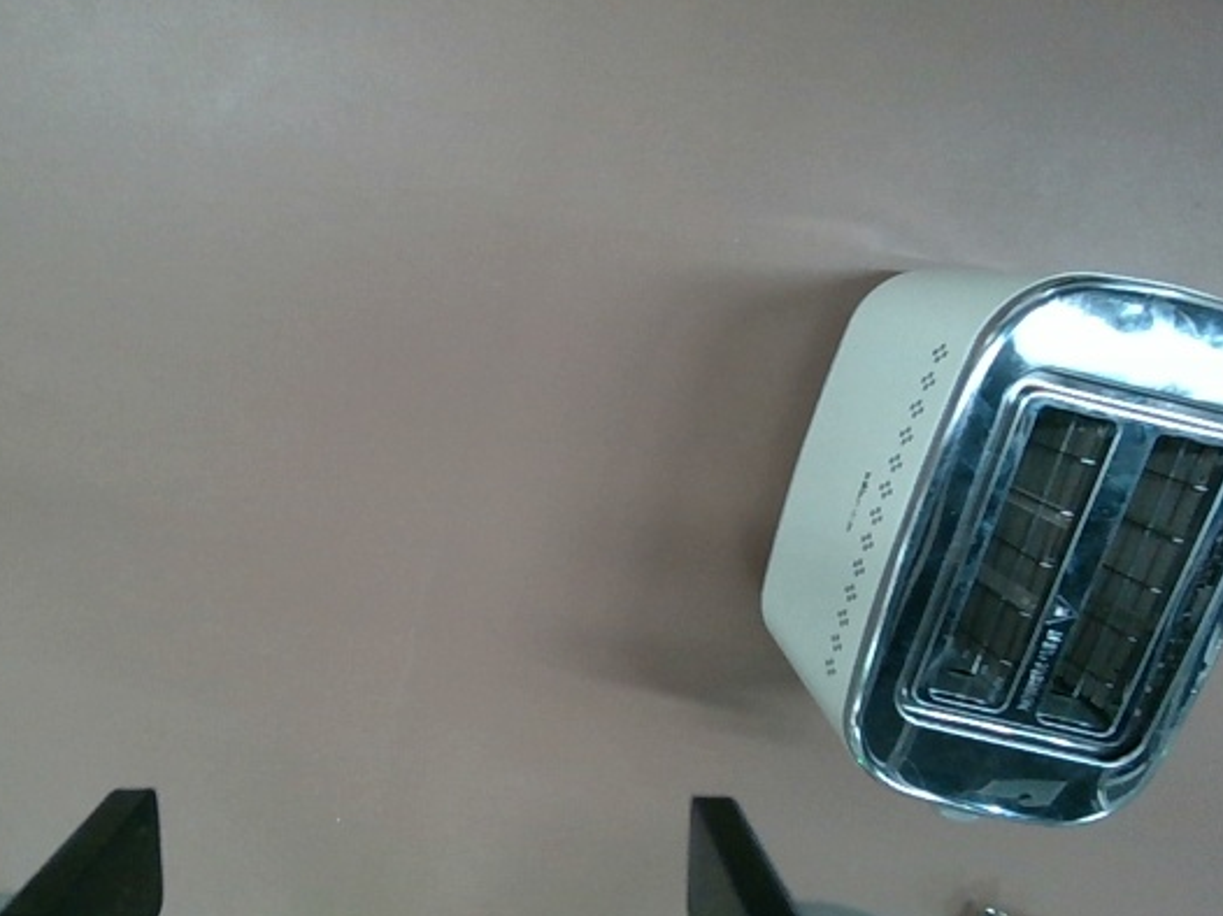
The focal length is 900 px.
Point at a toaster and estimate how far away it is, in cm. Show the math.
Location: (993, 598)
Edges: (989, 815), (1005, 276)
Size in pixels = sqrt((1005 - 989)^2 + (815 - 276)^2) = 539 px
Physical size ≈ 25.1 cm
Depth = focal length * physical size / size in pixels = 900 * 25.1 / 539 = 41.9 cm
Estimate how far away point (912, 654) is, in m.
0.403
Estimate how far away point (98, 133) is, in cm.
52.7
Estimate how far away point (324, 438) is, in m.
0.568
